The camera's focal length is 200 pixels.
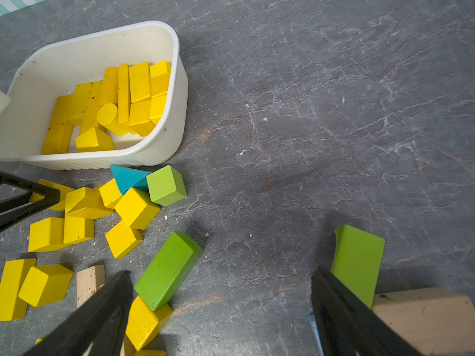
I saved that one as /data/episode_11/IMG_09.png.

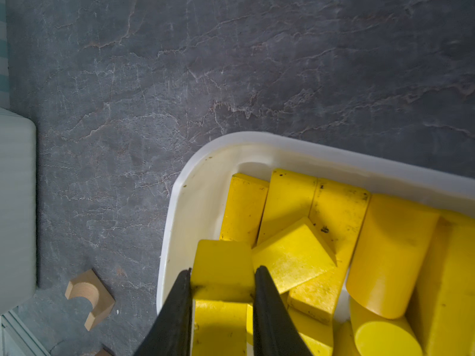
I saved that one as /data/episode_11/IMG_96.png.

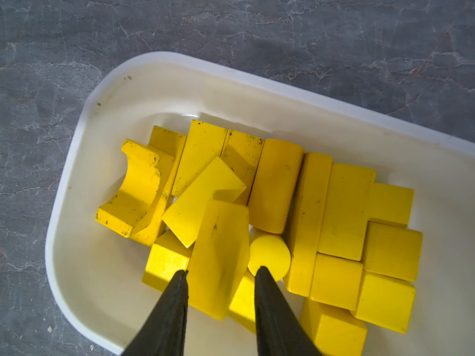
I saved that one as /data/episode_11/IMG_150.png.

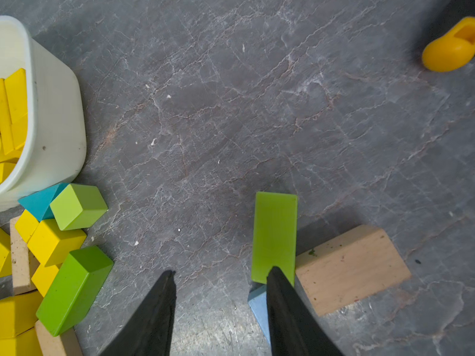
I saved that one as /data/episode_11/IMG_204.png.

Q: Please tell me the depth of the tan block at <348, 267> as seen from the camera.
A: 13.5 cm
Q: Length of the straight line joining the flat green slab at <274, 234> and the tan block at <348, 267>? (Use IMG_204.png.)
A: 4.8 cm
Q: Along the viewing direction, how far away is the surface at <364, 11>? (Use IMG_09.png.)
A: 26.7 cm
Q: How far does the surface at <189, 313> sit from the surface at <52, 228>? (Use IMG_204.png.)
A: 15.1 cm
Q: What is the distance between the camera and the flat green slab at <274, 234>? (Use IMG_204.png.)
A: 14.4 cm
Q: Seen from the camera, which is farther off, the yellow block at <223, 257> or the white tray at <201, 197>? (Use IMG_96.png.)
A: the white tray
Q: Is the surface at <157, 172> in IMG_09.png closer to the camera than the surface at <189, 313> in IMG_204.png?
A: no
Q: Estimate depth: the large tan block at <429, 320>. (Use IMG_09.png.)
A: 15.0 cm
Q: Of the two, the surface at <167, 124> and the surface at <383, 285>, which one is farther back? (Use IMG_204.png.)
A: the surface at <167, 124>
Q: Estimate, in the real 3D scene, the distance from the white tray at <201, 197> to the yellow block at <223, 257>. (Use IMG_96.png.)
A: 6.3 cm
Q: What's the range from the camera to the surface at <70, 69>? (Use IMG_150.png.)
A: 17.8 cm
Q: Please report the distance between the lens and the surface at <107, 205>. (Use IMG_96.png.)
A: 24.5 cm
